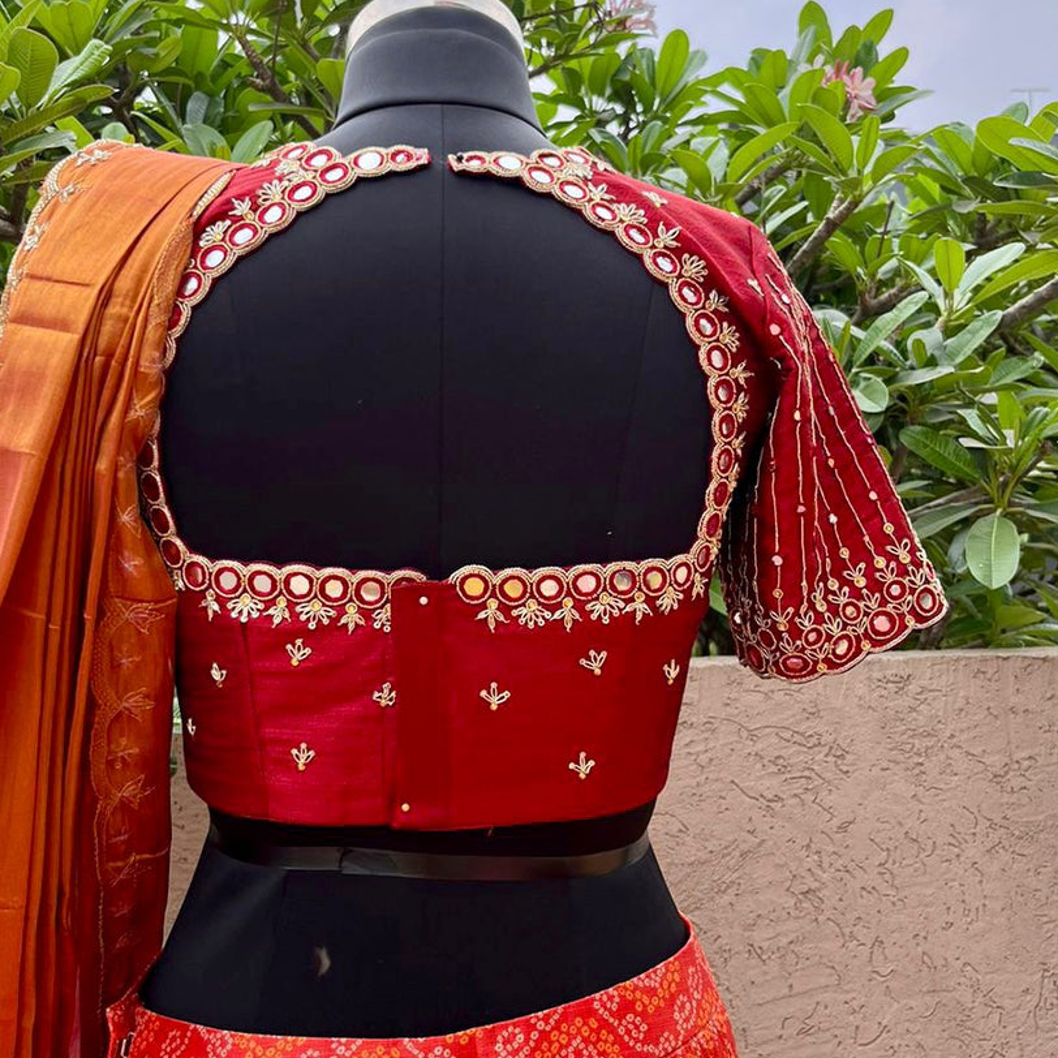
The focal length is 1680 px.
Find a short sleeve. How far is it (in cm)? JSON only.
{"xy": [813, 511], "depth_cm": 106.8}
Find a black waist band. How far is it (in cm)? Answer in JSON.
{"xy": [429, 860], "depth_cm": 96.4}
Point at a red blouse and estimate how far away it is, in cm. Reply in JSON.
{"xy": [519, 639], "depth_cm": 96.0}
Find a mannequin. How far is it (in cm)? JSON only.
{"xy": [434, 473], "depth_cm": 94.8}
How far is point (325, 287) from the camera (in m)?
0.957
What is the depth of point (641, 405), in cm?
98.6
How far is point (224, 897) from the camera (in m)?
0.987
